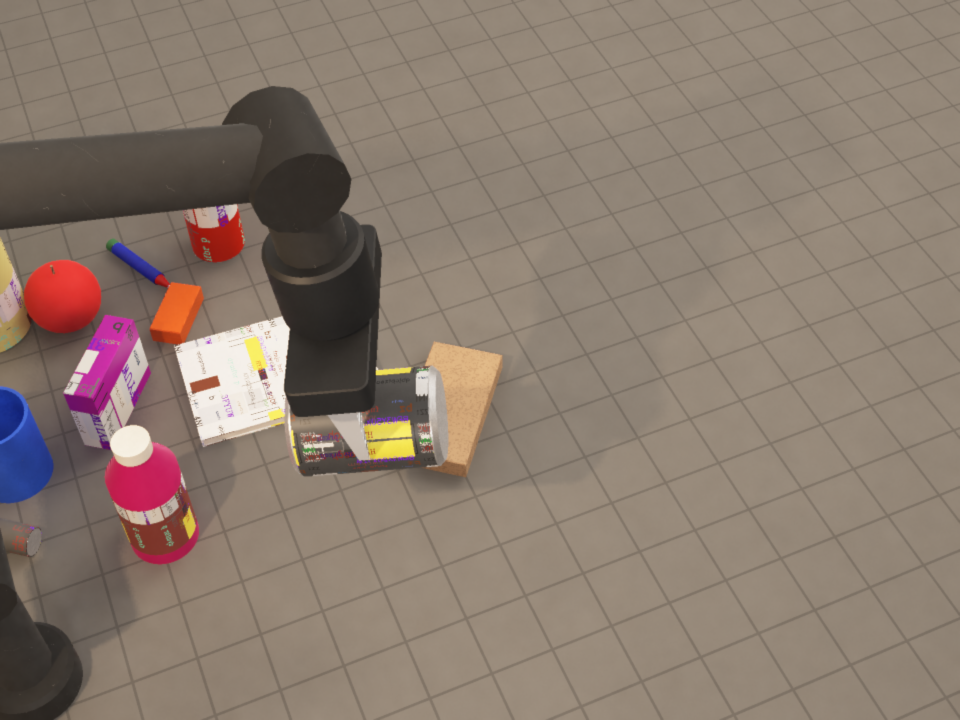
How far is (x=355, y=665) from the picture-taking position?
1.056 metres

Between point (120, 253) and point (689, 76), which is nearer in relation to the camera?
point (120, 253)

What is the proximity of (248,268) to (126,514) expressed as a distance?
0.348 meters

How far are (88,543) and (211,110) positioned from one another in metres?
0.561

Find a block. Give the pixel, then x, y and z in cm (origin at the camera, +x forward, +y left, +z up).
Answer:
(176, 313), at (126.8, 29.0, 4.5)

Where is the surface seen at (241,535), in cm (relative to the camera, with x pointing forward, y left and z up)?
(113.3, 20.4, -15.0)

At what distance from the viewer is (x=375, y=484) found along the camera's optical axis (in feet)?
3.821

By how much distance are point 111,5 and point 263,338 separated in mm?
589

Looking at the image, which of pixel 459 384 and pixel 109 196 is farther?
pixel 459 384

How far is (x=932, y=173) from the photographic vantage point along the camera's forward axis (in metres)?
1.405

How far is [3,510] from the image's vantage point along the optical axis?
3.780 feet

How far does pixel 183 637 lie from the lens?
1.074 m

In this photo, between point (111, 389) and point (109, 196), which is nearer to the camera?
point (109, 196)

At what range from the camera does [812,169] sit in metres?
1.411

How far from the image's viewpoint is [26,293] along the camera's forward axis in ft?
4.080

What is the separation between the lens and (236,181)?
29.27 inches

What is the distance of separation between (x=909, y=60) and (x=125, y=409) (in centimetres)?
95.9

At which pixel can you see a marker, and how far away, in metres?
(137,263), 1.319 metres

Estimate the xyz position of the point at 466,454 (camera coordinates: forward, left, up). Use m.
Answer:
(1.159, 0.012, -0.083)
